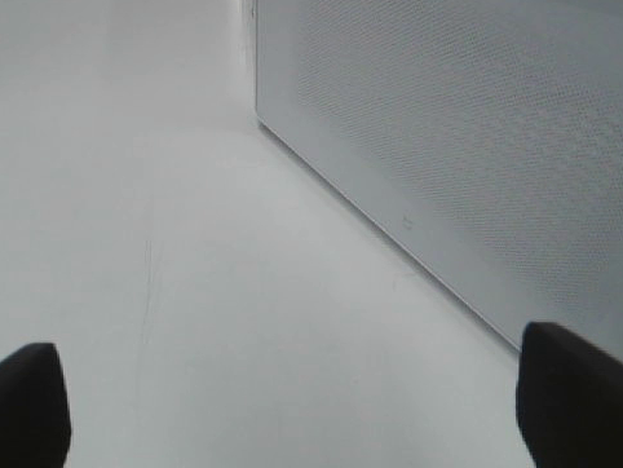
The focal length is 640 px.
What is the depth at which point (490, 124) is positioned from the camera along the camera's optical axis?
0.337 m

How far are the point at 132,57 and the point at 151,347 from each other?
31.8 cm

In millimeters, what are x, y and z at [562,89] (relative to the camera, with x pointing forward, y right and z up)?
(293, 114, 65)

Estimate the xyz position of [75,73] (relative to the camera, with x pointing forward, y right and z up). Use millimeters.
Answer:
(582, -217, 148)

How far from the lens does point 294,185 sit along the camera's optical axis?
1.647 ft

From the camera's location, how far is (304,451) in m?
0.366

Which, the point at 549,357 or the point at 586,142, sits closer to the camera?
the point at 549,357

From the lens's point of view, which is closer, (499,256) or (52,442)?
(52,442)

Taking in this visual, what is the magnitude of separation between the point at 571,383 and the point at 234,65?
54.3cm

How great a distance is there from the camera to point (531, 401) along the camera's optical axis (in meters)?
0.118

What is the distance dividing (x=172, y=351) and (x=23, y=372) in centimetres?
30.6

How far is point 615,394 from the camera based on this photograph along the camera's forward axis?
0.303ft

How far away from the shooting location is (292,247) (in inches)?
18.18

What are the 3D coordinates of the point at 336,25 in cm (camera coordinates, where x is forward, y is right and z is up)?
(39.8, 1.6, 13.1)

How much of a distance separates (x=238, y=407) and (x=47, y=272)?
0.550 ft

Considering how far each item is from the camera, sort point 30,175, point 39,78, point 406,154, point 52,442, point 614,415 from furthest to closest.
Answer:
point 39,78 > point 30,175 > point 406,154 > point 52,442 > point 614,415

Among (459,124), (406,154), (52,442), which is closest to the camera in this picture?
(52,442)

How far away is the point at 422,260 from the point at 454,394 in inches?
3.78

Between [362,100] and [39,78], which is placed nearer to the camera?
[362,100]

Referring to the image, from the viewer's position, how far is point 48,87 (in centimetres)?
56.6

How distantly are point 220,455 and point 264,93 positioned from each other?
0.921 ft

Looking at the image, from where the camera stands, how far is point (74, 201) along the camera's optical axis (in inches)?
18.89

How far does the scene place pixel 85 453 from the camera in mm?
358
